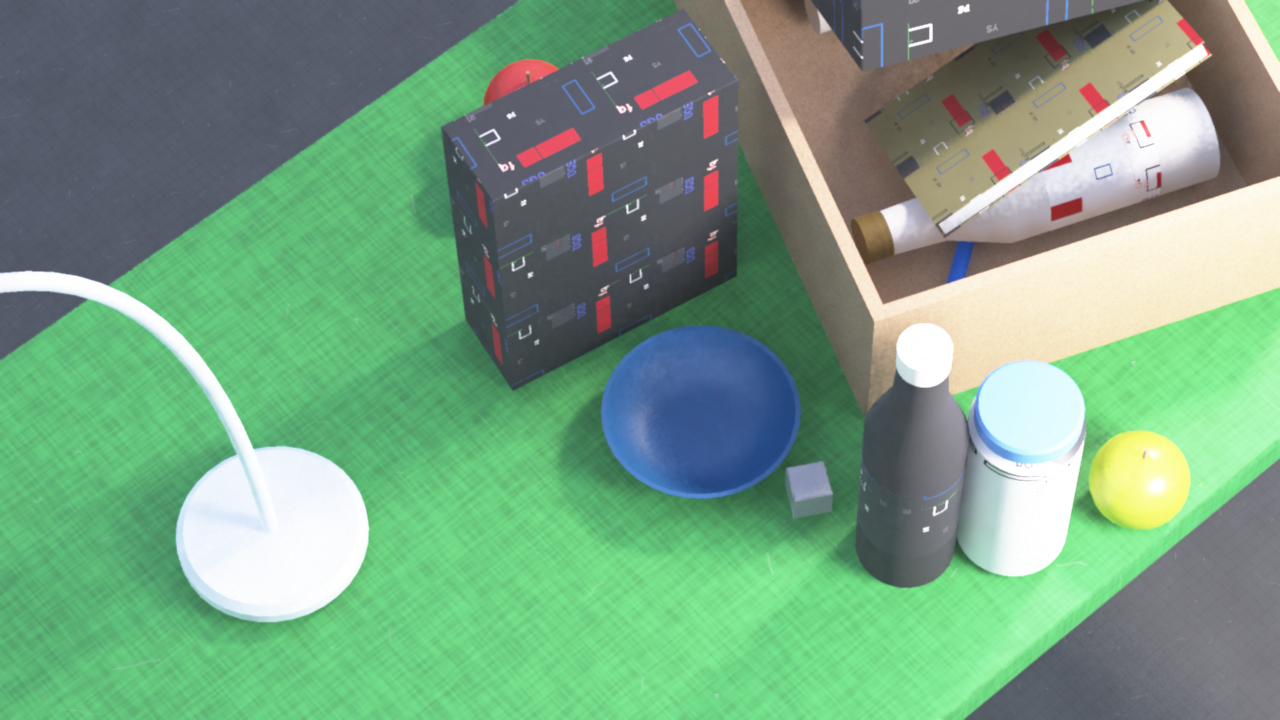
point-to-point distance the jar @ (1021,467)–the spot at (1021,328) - 0.16 metres.
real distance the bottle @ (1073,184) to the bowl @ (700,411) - 0.27 metres.
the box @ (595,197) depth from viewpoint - 1.93 metres.
